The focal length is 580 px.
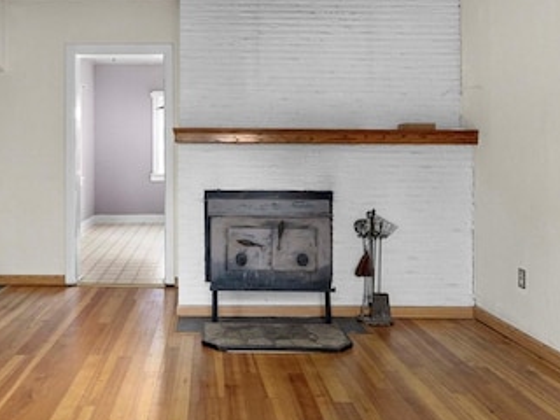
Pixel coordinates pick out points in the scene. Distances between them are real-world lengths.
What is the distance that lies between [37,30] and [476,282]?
13.4ft

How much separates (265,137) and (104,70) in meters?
6.21

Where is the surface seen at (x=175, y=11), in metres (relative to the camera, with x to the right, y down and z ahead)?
(-0.90, -1.72, 4.88)

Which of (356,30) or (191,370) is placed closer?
(191,370)

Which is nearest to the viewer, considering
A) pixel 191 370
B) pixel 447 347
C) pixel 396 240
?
pixel 191 370

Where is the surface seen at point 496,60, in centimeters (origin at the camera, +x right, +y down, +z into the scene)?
(140, -99, 398)

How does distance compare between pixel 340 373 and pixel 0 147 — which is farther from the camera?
pixel 0 147

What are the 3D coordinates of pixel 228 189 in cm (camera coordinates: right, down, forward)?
(-39, -15, 427)

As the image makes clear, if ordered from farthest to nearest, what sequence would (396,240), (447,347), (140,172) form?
1. (140,172)
2. (396,240)
3. (447,347)

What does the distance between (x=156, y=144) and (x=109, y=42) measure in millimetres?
4710

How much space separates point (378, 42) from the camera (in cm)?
443

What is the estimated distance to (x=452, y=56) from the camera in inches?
177

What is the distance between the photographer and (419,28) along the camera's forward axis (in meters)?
4.45

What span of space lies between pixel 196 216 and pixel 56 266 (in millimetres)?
1560

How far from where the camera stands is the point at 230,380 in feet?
10.0

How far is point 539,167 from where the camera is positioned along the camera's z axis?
352 cm

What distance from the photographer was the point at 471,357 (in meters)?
3.57

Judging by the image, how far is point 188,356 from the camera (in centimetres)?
340

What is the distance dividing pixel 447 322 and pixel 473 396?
1384 millimetres

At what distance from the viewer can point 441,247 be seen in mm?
4456

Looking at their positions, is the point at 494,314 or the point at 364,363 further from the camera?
the point at 494,314

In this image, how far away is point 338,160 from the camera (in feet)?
14.3

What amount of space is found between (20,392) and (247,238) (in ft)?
5.92
